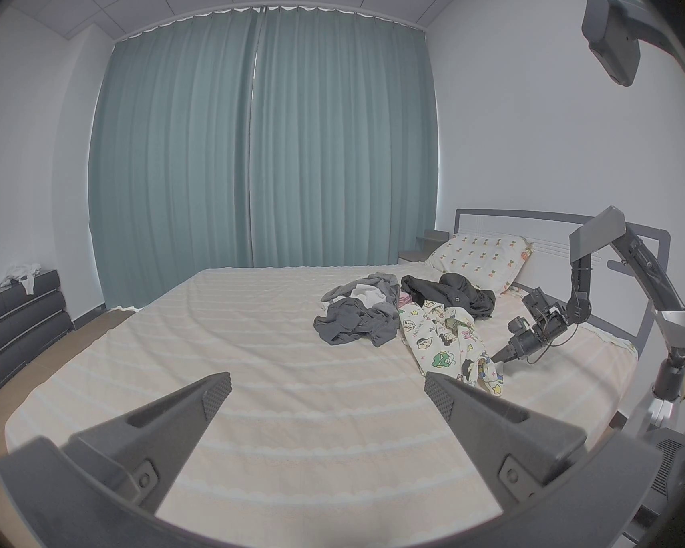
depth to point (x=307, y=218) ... 5 feet
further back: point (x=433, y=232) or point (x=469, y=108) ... point (x=433, y=232)
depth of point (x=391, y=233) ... 6 feet
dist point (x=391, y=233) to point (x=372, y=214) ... 1 foot
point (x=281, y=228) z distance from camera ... 5 feet
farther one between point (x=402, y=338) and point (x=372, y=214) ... point (x=372, y=214)
